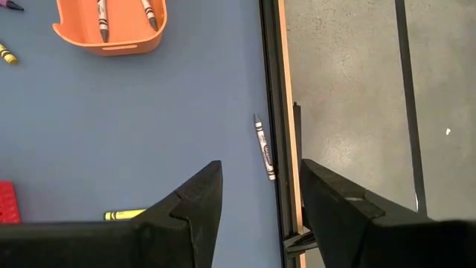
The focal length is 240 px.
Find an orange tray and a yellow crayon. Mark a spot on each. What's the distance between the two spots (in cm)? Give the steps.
Orange tray: at (79, 28), depth ≈ 26.5 cm
Yellow crayon: at (123, 213), depth ≈ 28.1 cm
Offset across the image ≈ 21.2 cm
Depth offset = 28.1 - 26.5 = 1.6 cm
Straight-line distance = √(offset across the image² + depth offset²) = √(21.2² + 1.6²) = 21.3 cm
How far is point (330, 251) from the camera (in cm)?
7.9
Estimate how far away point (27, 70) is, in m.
0.26
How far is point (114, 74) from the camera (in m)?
0.28
